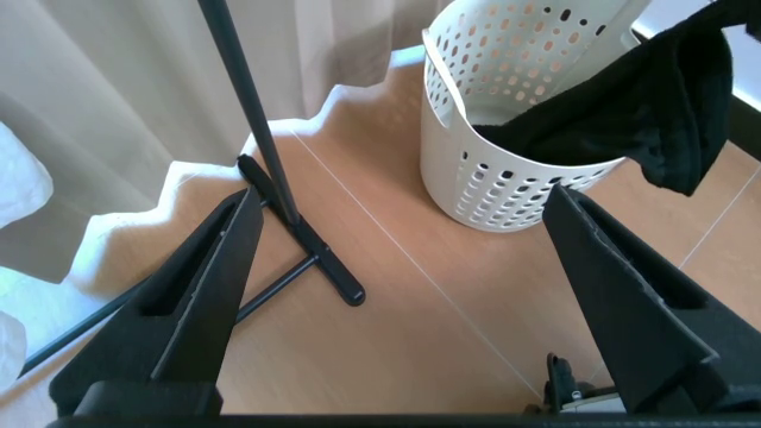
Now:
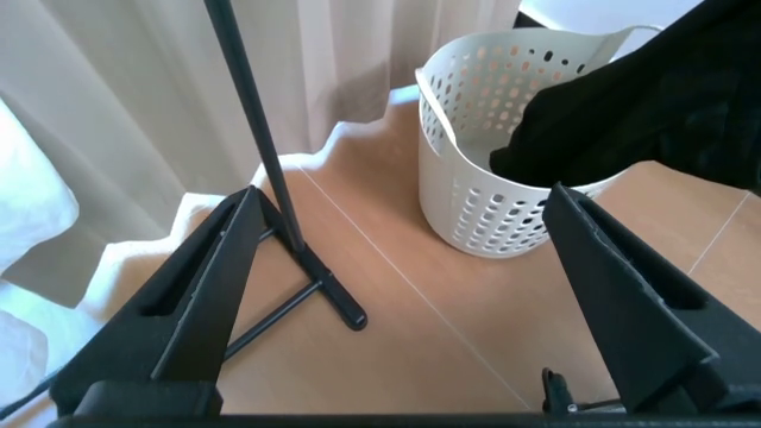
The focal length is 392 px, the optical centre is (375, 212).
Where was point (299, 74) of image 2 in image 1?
[292, 32]
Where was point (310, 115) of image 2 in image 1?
[305, 78]
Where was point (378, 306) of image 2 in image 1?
[377, 280]
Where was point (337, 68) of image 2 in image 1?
[333, 25]
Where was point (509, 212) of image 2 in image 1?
[517, 188]
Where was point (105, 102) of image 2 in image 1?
[75, 63]
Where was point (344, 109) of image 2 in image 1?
[341, 72]
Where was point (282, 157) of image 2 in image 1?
[274, 123]
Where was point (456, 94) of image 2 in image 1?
[462, 56]
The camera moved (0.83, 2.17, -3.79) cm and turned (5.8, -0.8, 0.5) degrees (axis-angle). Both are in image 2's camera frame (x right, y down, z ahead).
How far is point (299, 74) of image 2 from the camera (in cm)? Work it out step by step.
In image 1: (292, 32)
Lens distortion: small
With the camera's turn undone = (292, 32) rotated by (-5.8, 0.8, -0.5) degrees = (300, 79)
Disparity in y = 79 − 74 = 5 px, too small to triangulate
Depth ≈ 73.1 cm
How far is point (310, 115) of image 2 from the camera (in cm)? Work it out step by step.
In image 1: (305, 78)
Lens distortion: small
With the camera's turn undone = (305, 78) rotated by (-5.8, 0.8, -0.5) degrees = (312, 122)
Disparity in y = 122 − 115 = 7 px, too small to triangulate
Depth ≈ 83.2 cm
